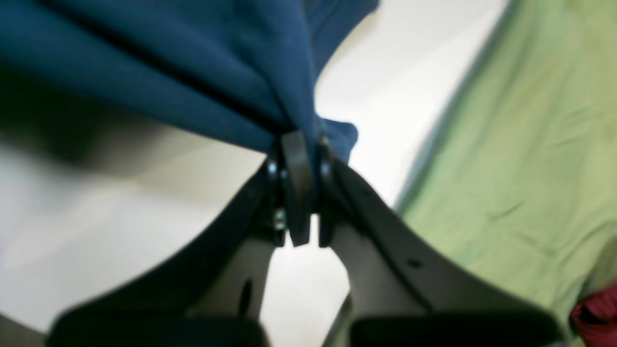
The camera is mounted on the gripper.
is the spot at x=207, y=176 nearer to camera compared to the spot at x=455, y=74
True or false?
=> true
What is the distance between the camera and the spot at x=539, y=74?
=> 0.269 m
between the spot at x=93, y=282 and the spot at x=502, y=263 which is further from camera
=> the spot at x=502, y=263
